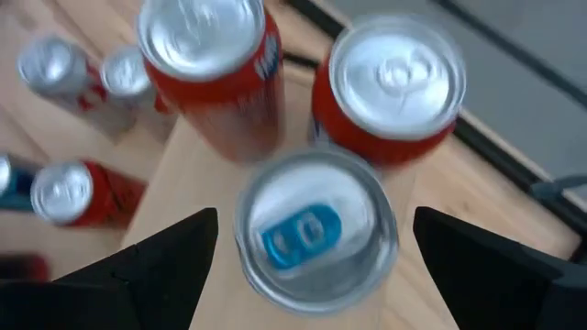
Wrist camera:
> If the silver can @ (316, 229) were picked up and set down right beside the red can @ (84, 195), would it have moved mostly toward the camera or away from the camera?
Away from the camera
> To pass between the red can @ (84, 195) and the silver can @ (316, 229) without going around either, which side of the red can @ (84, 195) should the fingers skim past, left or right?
Right
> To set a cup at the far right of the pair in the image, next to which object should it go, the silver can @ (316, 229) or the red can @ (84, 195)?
The silver can
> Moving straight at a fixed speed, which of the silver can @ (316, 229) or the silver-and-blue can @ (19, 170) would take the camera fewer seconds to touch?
The silver can
